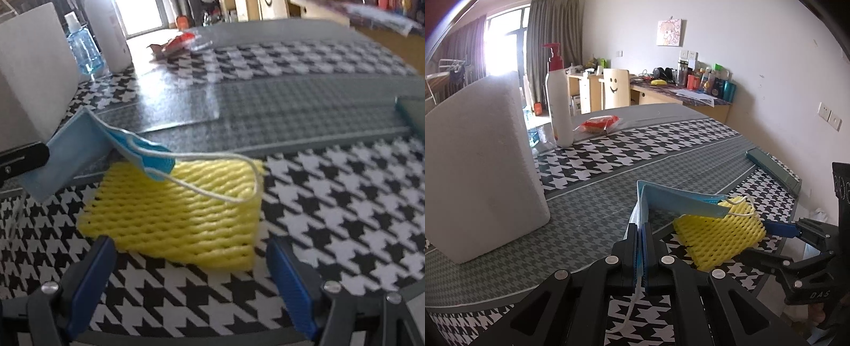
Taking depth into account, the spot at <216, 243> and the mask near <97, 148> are 12 centimeters apart.
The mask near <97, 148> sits 17 centimeters from the camera.
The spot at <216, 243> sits 12 centimeters from the camera.
